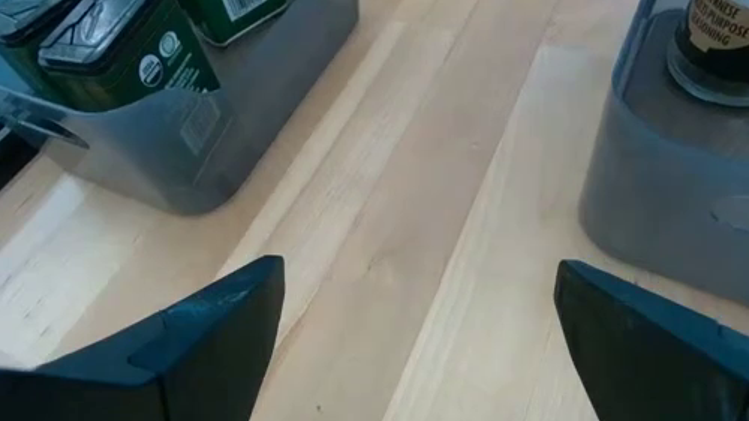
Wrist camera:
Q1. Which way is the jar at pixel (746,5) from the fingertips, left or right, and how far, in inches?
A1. right 5.6

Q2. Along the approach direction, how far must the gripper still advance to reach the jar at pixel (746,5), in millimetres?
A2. 118

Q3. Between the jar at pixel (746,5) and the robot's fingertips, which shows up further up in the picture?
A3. the jar at pixel (746,5)

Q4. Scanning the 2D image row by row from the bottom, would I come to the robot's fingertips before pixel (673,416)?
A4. no

